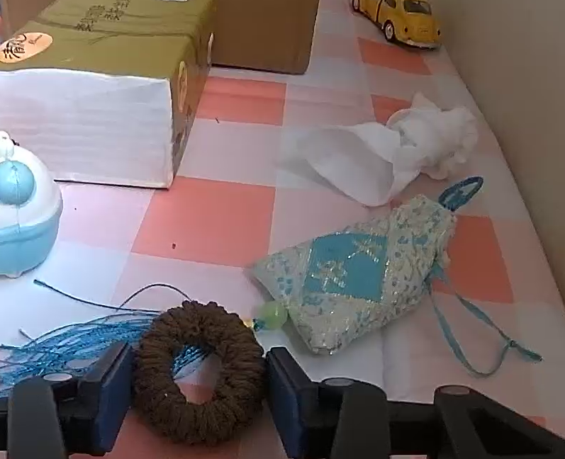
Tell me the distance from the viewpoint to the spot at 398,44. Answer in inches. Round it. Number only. 17
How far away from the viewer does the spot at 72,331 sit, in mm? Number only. 174
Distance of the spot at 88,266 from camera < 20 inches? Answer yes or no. Yes
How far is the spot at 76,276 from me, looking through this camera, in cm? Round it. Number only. 19
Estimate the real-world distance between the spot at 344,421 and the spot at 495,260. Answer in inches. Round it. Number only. 7
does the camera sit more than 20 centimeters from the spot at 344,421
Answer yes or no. No
